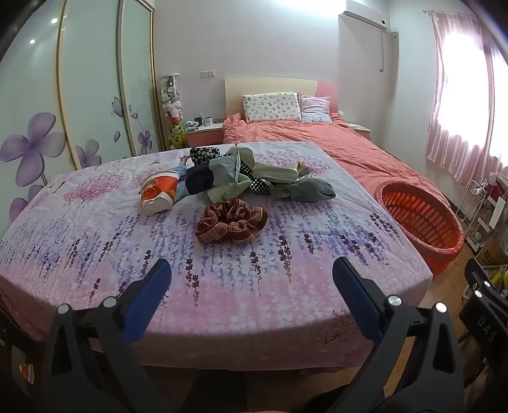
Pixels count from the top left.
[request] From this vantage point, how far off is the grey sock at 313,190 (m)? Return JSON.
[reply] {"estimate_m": 0.315}
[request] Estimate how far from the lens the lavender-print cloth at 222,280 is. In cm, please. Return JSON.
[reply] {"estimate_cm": 20.9}
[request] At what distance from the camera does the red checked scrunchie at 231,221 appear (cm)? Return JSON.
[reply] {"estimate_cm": 27.6}
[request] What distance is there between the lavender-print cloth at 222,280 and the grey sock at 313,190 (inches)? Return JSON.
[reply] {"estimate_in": 8.1}
